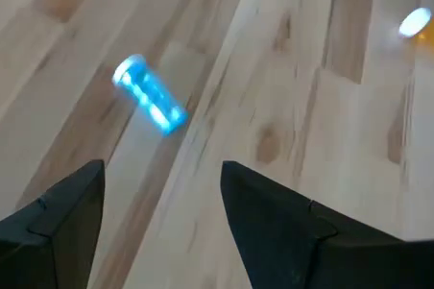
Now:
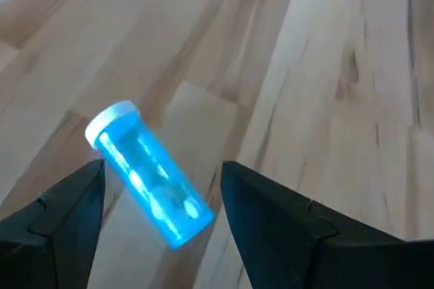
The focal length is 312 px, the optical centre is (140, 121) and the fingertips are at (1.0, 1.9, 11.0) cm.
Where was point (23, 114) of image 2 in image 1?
[73, 67]
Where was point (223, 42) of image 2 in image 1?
[198, 13]
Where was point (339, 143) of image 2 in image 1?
[269, 79]
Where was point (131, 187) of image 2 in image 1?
[140, 105]
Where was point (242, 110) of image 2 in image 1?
[209, 59]
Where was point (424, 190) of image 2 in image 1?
[320, 105]
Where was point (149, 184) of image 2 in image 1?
[152, 100]
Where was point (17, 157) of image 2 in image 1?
[67, 99]
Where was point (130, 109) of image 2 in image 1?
[140, 59]
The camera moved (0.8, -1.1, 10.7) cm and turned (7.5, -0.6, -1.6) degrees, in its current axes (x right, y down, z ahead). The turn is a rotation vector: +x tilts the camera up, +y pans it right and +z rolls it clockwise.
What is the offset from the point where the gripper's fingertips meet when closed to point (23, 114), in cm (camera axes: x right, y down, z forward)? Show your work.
Match in image 1: (73, 67)
Lens distortion: small
Without the rotation = (73, 67) rotated by (-7.5, 0.6, 1.6) degrees = (78, 107)
Disparity in x = 78 − 23 = 55 px
Pixels from centre = 78 − 140 = -62 px
Depth = (focal length × move right − pixels from centre × move ahead) / disparity = (312 × 0.8 − (-62) × 10.7) / 55 = (249.6 − (-663.4)) / 55 = 913 / 55 = 16.6 cm
Right of the camera = (x − centre x) × depth / focal length = (23 − 140) × 16.6 / 312 = -6.2 cm
Down from the camera = (y − centre y) × depth / focal length = (114 − 121) × 16.6 / 312 = -0.4 cm
From the fingertips = (right, down, depth) − fingertips = (-6.2, -0.4, 16.6) − (1.0, 1.9, 11.0) = (-7.2, -2.3, 5.6) cm
Would closing now pinch that exact spot? no
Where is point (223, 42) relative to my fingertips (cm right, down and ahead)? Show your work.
Match in image 1: (198, 13)
Lens distortion: small
Without the rotation = (198, 13) rotated by (-7.5, 0.6, 1.6) degrees = (202, 58)
Disparity in x = 202 − 223 = -21 px
Pixels from centre = 202 − 140 = 62 px
Depth = (focal length × move right − pixels from centre × move ahead) / disparity = (312 × 0.8 − 62 × 10.7) / (-21) = (249.6 − 663.4) / (-21) = -413.8 / (-21) = 19.7 cm
Right of the camera = (x − centre x) × depth / focal length = (223 − 140) × 19.7 / 312 = 5.2 cm
Down from the camera = (y − centre y) × depth / focal length = (42 − 121) × 19.7 / 312 = -5.0 cm
From the fingertips = (right, down, depth) − fingertips = (5.2, -5.0, 19.7) − (1.0, 1.9, 11.0) = (4.2, -6.9, 8.7) cm
Would closing now pinch that exact spot? no
